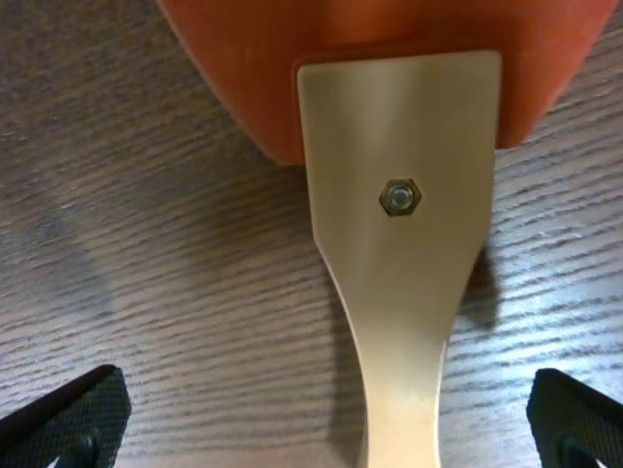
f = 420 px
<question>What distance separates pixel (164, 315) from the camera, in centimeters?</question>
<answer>11.2 cm from the camera.</answer>
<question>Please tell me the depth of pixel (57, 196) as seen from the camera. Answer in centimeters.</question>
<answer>Close to 10.2 cm.</answer>
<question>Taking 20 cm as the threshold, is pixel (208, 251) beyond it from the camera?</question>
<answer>no</answer>
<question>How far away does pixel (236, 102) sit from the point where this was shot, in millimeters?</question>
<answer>79 mm from the camera.</answer>
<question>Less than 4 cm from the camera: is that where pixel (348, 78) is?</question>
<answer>no</answer>
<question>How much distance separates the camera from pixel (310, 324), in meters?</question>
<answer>Roughly 0.110 m from the viewpoint.</answer>
